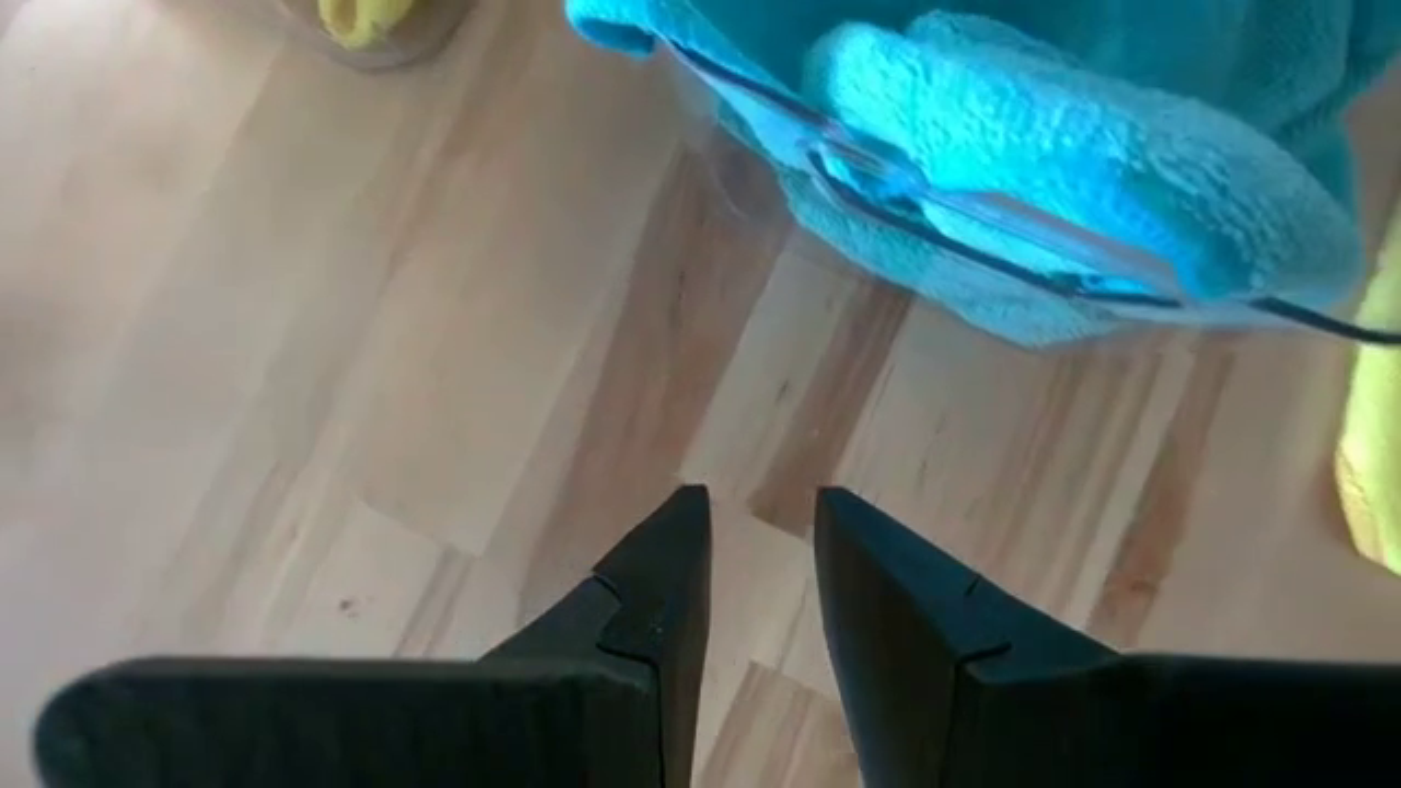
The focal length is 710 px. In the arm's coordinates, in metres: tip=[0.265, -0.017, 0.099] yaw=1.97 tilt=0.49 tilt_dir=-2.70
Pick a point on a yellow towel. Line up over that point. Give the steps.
Yellow towel: at (1360, 473)
Where the gripper would land: (748, 512)
Offset right in the image ≈ 0.179 m
Offset up in the image ≈ 0.010 m
Image right, in the arm's axes = (cos(yaw), sin(yaw)) = (cos(1.97), sin(1.97)) = (-0.389, 0.921)
Image up, in the arm's axes = (-sin(yaw), cos(yaw)) = (-0.921, -0.389)
Move = offset right × image right + offset up × image up = 0.179 × (-0.389, 0.921) + 0.010 × (-0.921, -0.389) = (-0.079, 0.161) m
Goal = tip + move = (0.265, -0.017) + (-0.079, 0.161) = (0.186, 0.144) m
Distance to move = √((-0.079)² + 0.161²) = 0.179 m
Already lined up (within 0.02 m)? 0.179 ≥ 0.02, so no
